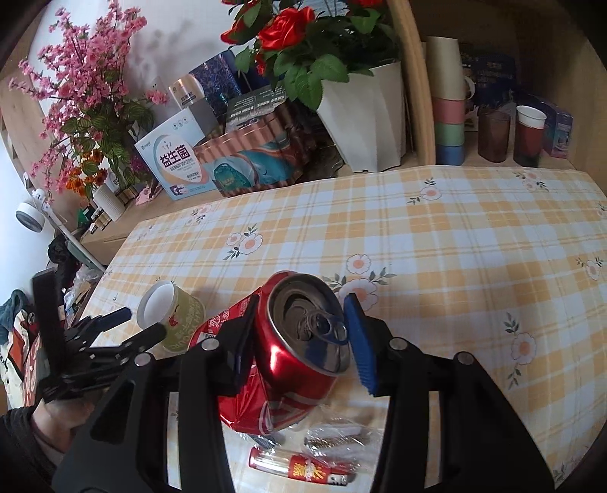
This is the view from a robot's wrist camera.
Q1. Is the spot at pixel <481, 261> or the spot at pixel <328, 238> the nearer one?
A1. The spot at pixel <481, 261>.

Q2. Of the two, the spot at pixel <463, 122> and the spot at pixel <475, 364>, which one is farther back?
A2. The spot at pixel <463, 122>.

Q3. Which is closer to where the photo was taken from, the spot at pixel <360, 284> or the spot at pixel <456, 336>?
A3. The spot at pixel <456, 336>.

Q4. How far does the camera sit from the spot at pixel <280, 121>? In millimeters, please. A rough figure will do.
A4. 376 mm.

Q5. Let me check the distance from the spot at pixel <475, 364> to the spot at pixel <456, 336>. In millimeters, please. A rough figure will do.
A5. 128 mm.

